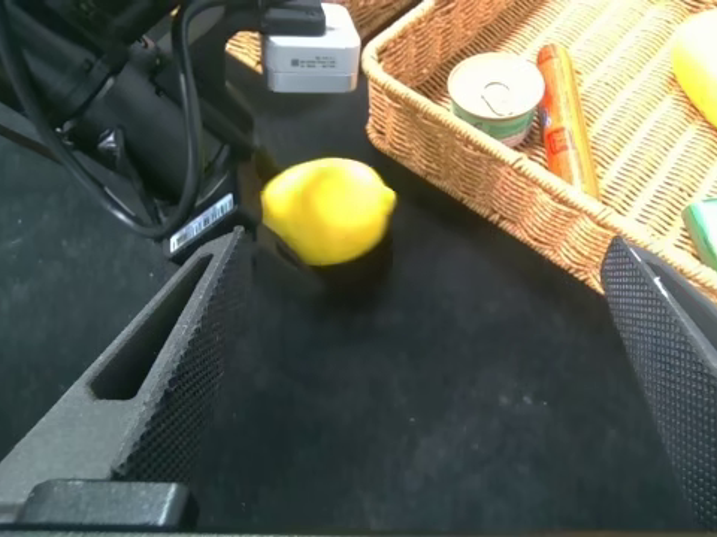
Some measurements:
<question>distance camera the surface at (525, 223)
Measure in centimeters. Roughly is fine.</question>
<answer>31</answer>
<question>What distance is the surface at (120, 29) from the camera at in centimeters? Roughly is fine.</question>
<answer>20</answer>
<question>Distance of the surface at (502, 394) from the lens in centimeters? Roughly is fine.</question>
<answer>27</answer>
